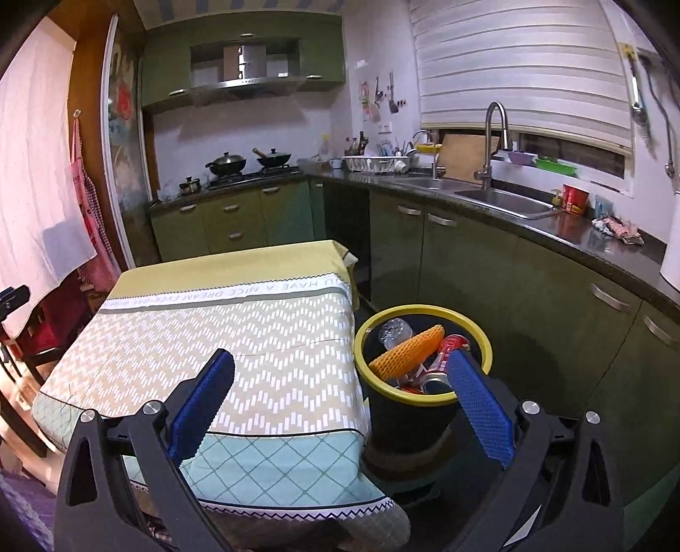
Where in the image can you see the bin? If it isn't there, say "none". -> (485,346)
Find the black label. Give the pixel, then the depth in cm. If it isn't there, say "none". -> none
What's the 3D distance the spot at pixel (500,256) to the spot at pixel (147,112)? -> Looks like 256.4 centimeters.
